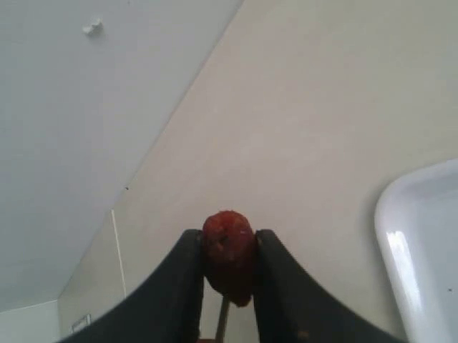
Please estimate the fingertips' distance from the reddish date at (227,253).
0.016 m in a straight line.
